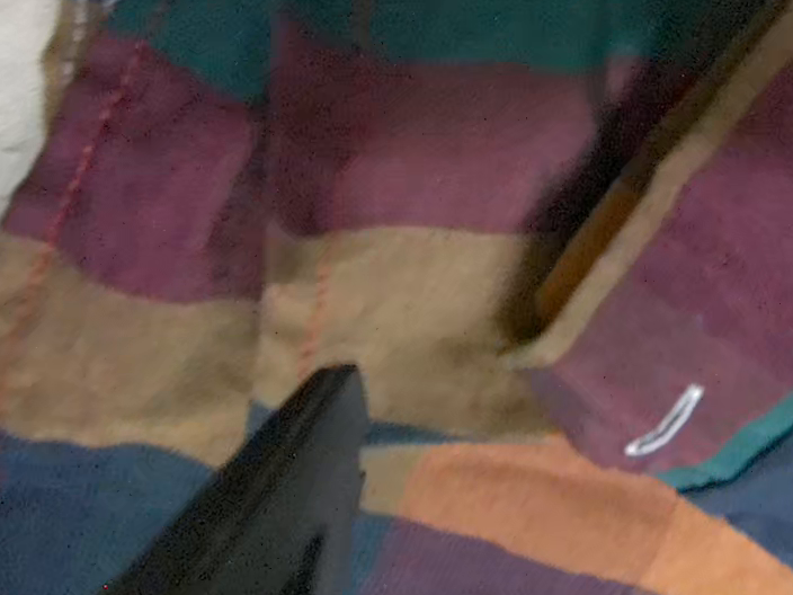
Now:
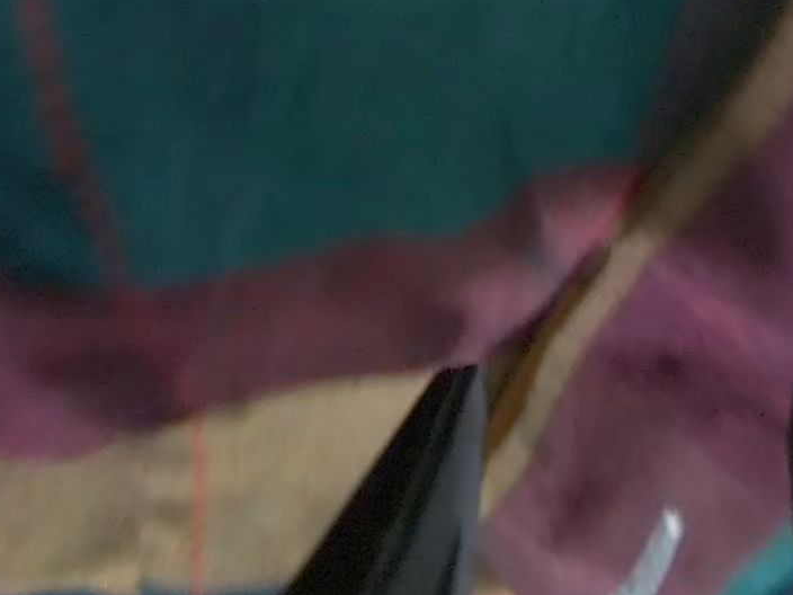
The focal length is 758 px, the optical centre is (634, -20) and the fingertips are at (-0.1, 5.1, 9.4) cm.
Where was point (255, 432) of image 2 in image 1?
[363, 269]
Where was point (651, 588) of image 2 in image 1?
[671, 433]
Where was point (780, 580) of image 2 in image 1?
[779, 434]
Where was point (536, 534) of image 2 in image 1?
[589, 380]
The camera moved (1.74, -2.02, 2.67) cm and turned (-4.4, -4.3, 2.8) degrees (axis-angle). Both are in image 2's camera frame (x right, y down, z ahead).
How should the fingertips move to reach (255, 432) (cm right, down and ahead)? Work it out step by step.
In image 1: (363, 269)
Lens distortion: small
Without the rotation = (363, 269) rotated by (4.4, 4.3, -2.8) degrees = (444, 209)
Parallax in y = 209 - 432 = -223 px
Pixels from centre = 209 - (-20) = 229 px
Depth = (focal length * move down - pixels from centre * move ahead) / parallax = (758 * (-2.02) - 229 * 2.67) / (-223) = (-1531.16 - 611.43) / (-223) = -2142.59 / (-223) = 9.6 cm
Right of the camera ~ -4.8 cm
Down from the camera ~ 5.4 cm
From the fingertips = (right, down, depth) - fingertips = (-4.8, 5.4, 9.6) - (-0.1, 5.1, 9.4) = (-4.7, 0.3, 0.2) cm
Between the fingers? maybe
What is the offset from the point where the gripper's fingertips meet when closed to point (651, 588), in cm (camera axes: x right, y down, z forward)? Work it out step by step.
In image 1: (671, 433)
Lens distortion: small
Without the rotation = (671, 433) rotated by (4.4, 4.3, -2.8) degrees = (746, 357)
Parallax in y = 357 - 588 = -231 px
Pixels from centre = 357 - (-20) = 377 px
Depth = (focal length * move down - pixels from centre * move ahead) / parallax = (758 * (-2.02) - 377 * 2.67) / (-231) = (-1531.16 - 1006.59) / (-231) = -2537.75 / (-231) = 11.0 cm
Right of the camera ~ 0.3 cm
Down from the camera ~ 8.3 cm
From the fingertips = (right, down, depth) - fingertips = (0.3, 8.3, 11.0) - (-0.1, 5.1, 9.4) = (0.4, 3.2, 1.6) cm
Between the fingers? no
